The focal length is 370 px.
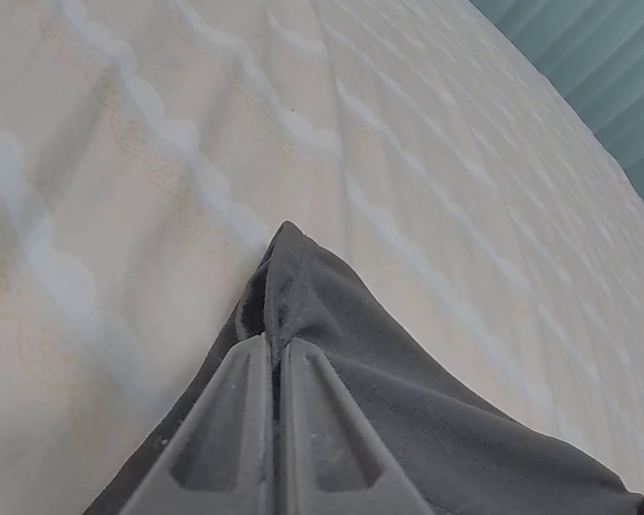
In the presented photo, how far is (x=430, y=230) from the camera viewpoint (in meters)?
0.242

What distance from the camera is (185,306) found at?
0.445 ft

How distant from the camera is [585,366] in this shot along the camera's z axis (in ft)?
0.979

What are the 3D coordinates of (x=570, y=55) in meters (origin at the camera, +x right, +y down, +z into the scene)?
(0.978, -0.691, 1.132)

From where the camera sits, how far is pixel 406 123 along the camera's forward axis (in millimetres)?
288

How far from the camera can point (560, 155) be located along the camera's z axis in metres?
0.562

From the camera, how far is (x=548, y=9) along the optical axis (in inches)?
41.73

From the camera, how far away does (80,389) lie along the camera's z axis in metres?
0.104

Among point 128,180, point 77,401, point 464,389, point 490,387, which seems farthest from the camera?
point 490,387

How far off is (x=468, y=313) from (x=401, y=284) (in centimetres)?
5.7

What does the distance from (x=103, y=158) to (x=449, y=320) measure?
200mm

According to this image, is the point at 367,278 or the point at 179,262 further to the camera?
the point at 367,278

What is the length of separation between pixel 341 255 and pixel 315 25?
0.210 meters

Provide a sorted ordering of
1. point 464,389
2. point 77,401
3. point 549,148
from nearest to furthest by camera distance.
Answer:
point 77,401
point 464,389
point 549,148

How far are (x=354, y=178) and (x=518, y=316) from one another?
16.1 cm

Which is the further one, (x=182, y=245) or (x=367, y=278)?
(x=367, y=278)

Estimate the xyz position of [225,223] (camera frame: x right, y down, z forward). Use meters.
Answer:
(-0.042, -0.014, 0.158)

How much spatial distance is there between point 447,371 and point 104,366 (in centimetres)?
15.6

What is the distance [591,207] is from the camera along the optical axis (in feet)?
1.741

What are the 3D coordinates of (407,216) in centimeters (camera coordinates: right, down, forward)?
(5.4, -2.5, 23.4)

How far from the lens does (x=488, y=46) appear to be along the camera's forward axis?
2.185 feet

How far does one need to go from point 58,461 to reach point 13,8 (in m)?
0.211

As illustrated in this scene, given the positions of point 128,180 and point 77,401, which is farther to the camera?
point 128,180
